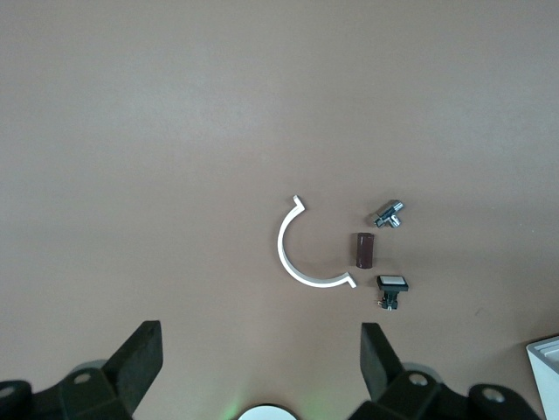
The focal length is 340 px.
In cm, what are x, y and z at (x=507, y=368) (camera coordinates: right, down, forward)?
(44.3, 30.4, 65.9)

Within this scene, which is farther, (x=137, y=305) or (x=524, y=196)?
(x=137, y=305)

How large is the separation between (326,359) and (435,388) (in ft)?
2.06

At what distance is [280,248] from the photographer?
62.1 cm

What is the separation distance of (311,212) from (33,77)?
22.18 inches

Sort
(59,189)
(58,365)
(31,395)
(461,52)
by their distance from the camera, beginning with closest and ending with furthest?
(31,395) → (461,52) → (59,189) → (58,365)

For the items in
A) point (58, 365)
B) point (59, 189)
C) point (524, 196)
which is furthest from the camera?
point (58, 365)

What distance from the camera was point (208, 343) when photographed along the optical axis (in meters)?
0.69

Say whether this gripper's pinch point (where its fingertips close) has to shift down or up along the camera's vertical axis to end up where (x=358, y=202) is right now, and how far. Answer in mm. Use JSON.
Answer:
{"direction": "up", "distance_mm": 83}

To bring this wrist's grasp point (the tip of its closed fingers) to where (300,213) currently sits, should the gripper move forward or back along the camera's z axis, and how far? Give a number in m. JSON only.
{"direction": "forward", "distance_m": 0.464}

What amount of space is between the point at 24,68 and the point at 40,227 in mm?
295

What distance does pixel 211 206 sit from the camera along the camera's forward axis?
2.087ft

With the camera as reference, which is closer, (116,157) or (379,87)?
(379,87)

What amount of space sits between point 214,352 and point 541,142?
72.3 cm

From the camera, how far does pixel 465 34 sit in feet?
1.82

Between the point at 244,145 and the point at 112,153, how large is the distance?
250 mm

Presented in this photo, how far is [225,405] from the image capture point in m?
0.71

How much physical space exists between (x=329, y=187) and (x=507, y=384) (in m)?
0.53

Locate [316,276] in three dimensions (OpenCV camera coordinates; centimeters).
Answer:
(6.6, 11.9, 64.9)

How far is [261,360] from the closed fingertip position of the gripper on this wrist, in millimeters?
578

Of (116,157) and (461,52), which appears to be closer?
(461,52)

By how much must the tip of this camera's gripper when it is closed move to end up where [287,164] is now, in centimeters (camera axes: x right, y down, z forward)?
(2.0, -15.2, 44.9)

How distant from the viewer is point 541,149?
58.1 centimetres

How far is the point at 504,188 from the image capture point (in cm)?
59.6

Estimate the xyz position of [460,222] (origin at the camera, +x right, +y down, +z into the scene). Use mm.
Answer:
(325, 16, 612)

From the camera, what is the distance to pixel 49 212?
65.9 centimetres

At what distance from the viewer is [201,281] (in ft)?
2.18
